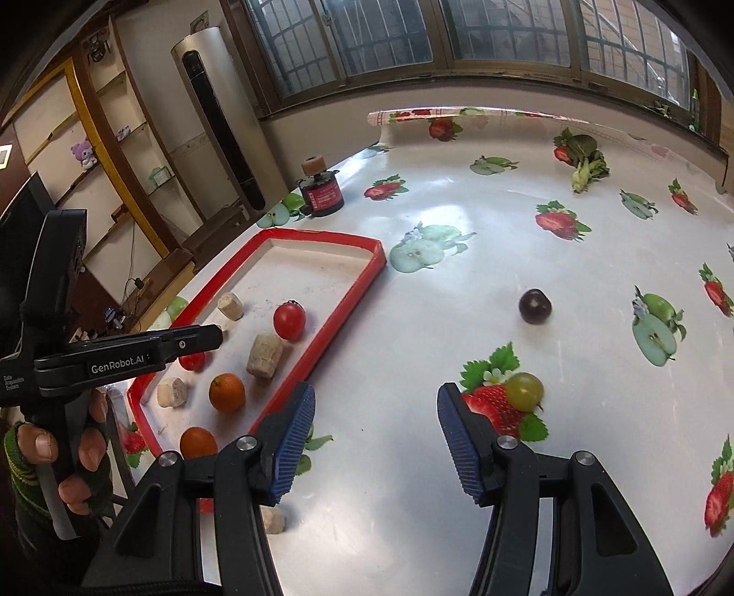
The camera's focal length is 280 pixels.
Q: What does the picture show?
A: A gripper faces a table with a fruit-print cloth, where small fruits and pale chunks lie in and around a red-rimmed tray, while a hand holds another black device at the left.
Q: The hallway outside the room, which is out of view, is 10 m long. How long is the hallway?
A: The hallway is 10 m long.
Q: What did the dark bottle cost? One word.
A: Unknown
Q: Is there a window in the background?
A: Yes, there is.
Q: In terms of distance from the camera, does pixel <336, 522> exceed pixel <223, 415>? Reply YES or NO.
A: NO
